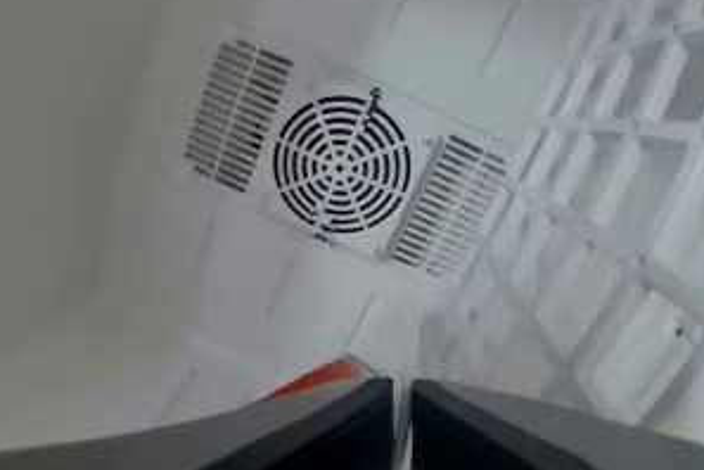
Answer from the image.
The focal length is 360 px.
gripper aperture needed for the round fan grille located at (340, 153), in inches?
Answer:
3.2 in, roughly.
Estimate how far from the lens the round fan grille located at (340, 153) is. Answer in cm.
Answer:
Roughly 19.9 cm.
